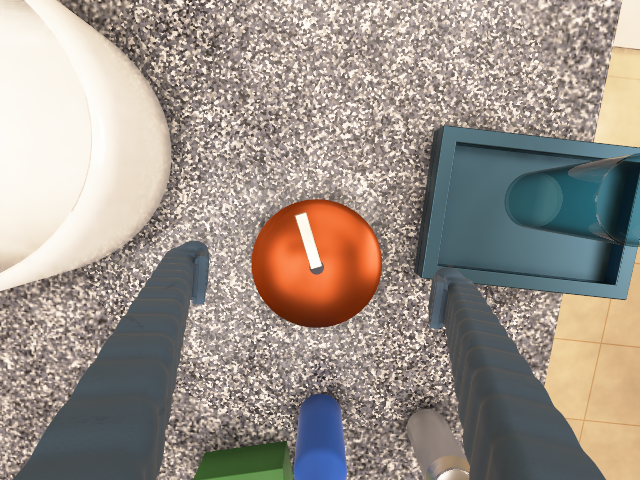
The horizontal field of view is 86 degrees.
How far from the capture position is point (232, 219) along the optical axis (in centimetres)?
48.4

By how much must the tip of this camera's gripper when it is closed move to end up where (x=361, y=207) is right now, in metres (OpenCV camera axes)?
(0.059, -0.081, 0.181)

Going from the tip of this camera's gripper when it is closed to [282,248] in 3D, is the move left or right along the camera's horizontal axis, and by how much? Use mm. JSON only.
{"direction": "left", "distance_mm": 50}

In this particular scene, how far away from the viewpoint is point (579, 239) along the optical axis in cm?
46.9

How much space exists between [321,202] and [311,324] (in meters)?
0.169

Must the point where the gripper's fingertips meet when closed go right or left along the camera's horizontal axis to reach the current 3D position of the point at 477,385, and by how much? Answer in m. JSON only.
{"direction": "right", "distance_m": 0.054}

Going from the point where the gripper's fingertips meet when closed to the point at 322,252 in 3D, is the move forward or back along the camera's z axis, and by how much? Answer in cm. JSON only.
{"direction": "forward", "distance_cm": 15.0}

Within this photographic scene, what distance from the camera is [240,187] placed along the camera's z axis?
18.83 inches

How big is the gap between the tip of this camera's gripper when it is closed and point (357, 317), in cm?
22.2

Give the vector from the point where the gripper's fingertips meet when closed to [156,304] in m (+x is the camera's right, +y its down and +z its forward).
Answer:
(-0.072, -0.007, -0.150)

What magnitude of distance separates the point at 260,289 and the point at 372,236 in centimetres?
17.0

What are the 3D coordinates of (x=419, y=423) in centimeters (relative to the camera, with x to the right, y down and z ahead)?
(14.1, 26.0, 48.4)

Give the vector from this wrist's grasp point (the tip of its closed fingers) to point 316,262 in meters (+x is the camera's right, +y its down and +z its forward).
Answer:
(-0.004, -0.006, 0.144)

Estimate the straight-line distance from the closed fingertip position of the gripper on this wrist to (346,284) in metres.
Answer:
0.165

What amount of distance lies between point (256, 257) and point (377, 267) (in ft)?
0.541

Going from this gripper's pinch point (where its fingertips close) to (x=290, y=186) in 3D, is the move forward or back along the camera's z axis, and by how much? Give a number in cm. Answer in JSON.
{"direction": "forward", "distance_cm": 17.7}

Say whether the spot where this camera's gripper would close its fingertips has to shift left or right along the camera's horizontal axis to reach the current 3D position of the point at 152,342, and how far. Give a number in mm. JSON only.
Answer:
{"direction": "left", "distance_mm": 56}

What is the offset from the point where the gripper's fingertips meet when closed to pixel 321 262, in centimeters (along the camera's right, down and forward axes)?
(0.2, -0.6, 15.2)

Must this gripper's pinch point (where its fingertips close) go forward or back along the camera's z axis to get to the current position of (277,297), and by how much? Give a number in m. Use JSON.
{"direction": "forward", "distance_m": 0.166}

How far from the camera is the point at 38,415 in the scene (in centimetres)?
52.0
